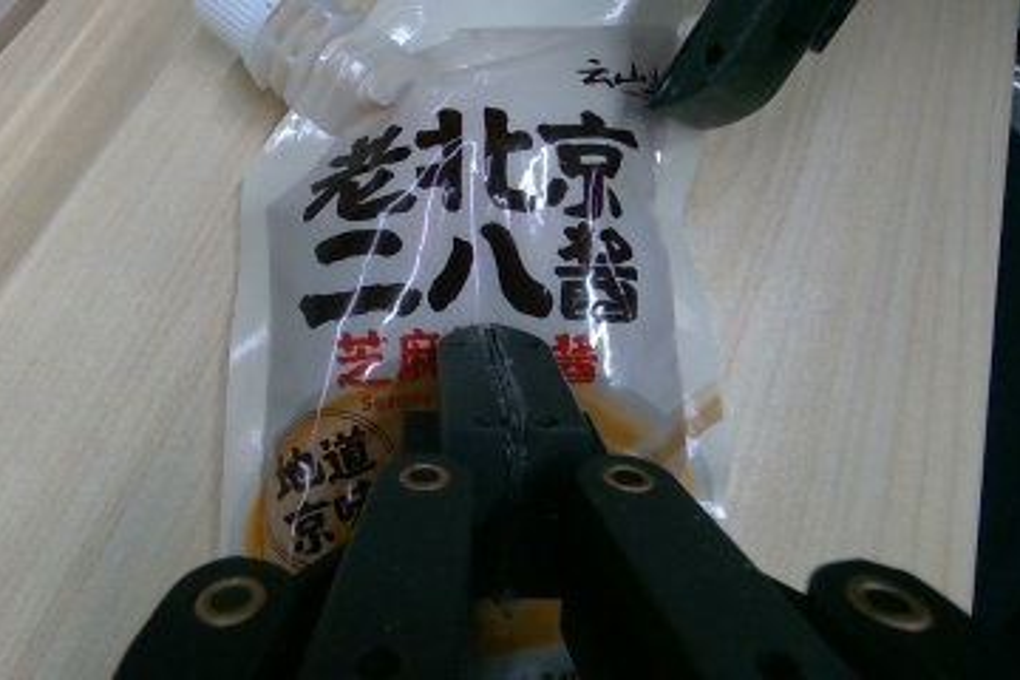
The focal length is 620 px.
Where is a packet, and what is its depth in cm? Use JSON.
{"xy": [466, 191], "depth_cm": 10.1}
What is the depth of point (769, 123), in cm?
14.1
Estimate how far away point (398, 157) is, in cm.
10.3
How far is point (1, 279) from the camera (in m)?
0.112
